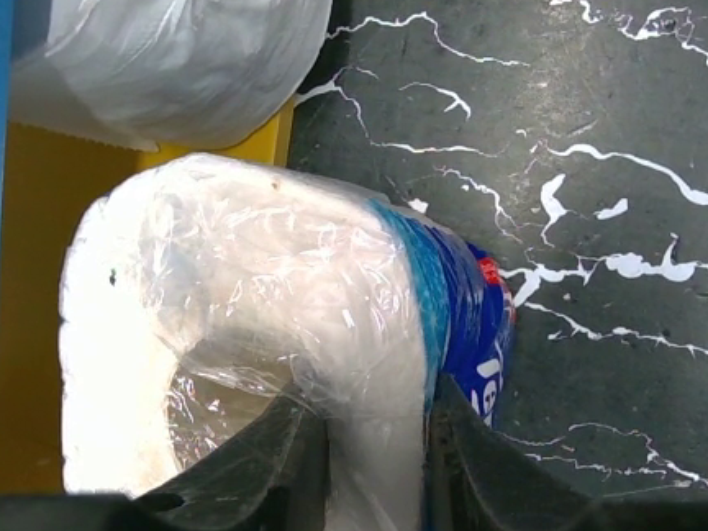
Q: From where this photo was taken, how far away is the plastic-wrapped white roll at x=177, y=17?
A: Close to 16.2 centimeters.
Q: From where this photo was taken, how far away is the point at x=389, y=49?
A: Close to 23.8 centimeters.
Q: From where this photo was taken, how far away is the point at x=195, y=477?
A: Close to 8.6 centimeters.
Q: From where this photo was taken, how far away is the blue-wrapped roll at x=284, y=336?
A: Close to 12.8 centimeters.
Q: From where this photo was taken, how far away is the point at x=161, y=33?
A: Close to 16.1 centimeters.
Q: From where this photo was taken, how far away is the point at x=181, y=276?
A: Close to 13.7 centimeters.
